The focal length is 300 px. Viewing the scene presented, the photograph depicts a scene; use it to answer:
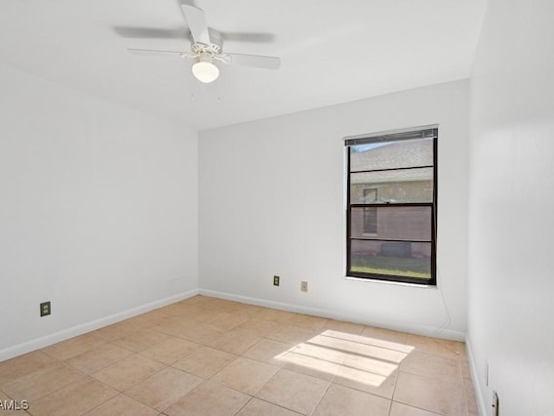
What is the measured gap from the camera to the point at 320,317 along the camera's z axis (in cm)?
338

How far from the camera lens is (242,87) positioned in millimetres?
2861

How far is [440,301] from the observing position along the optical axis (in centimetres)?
283

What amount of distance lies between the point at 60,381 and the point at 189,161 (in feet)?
9.40

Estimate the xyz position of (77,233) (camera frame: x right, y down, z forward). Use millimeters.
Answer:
(-2005, 259, 2937)

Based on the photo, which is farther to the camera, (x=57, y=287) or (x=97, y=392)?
(x=57, y=287)

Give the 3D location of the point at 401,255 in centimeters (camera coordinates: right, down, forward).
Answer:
(130, 49, 311)

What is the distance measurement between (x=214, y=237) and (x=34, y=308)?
6.88 feet

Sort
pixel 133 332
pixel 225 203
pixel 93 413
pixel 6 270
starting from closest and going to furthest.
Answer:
pixel 93 413 → pixel 6 270 → pixel 133 332 → pixel 225 203

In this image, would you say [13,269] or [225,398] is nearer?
[225,398]

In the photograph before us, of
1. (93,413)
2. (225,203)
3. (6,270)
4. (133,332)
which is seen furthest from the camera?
(225,203)

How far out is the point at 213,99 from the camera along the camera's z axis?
317cm

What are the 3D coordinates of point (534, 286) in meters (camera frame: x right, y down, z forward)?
(0.81, 0.25, 0.94)

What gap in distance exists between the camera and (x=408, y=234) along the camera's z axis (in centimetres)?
307

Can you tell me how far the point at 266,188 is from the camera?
378 cm

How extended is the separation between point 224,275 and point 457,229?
2857 mm

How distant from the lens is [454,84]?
9.03 ft

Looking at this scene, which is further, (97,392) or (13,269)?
(13,269)

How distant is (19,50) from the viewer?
2.20 metres

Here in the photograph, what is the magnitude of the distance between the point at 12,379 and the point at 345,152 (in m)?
3.50

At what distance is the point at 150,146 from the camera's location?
3.67 m

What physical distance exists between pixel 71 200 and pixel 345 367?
2.95 metres

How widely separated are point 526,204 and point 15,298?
352 centimetres
